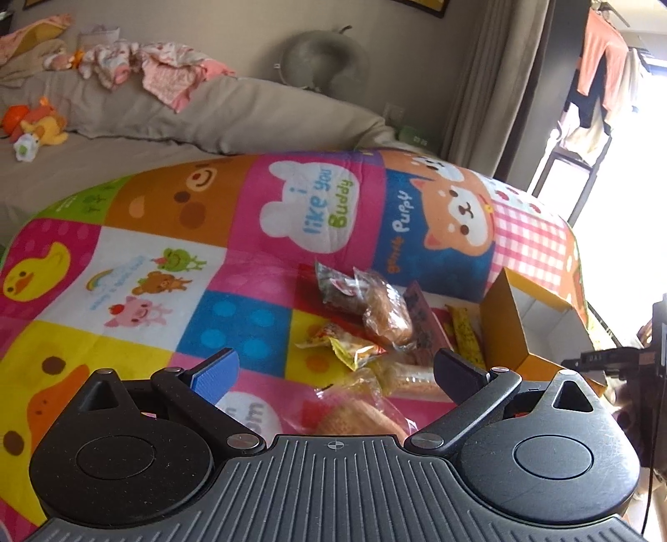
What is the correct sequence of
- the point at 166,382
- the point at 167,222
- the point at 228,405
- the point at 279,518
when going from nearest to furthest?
1. the point at 279,518
2. the point at 166,382
3. the point at 228,405
4. the point at 167,222

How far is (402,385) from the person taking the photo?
0.271 metres

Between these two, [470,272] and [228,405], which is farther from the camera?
[470,272]

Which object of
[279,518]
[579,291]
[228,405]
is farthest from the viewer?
[579,291]

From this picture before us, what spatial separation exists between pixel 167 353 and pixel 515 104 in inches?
36.75

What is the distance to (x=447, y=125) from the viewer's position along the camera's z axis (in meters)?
0.916

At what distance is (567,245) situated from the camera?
0.498 metres

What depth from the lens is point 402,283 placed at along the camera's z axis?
439 mm

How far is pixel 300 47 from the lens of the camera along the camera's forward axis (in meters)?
0.910

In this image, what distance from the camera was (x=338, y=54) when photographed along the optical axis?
934 mm

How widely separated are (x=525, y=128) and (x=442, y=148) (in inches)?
11.70

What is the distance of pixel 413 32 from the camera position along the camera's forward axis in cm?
92.0

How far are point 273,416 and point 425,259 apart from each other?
1.030ft

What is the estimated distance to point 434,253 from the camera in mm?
444

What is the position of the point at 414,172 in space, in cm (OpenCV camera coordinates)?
(13.0, -17.1, 48.4)

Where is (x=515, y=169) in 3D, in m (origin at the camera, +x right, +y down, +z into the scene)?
(0.616, -0.366, 0.891)

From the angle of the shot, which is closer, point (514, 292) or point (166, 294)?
point (166, 294)

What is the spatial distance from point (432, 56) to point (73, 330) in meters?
1.353

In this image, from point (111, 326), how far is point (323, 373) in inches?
8.34

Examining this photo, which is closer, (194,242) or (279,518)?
(279,518)

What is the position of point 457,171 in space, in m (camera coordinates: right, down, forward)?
(0.234, -0.201, 0.540)

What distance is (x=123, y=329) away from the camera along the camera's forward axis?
0.244m

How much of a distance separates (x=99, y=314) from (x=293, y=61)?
105.9cm
